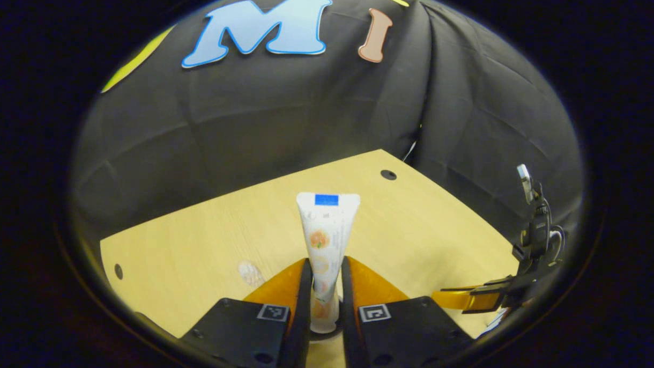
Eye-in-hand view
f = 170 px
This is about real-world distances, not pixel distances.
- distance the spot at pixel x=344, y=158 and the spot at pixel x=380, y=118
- Somewhere around 25.9 centimeters.
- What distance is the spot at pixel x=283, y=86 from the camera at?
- The depth is 37.9 centimeters.
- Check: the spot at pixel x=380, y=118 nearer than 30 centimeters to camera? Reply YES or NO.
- NO
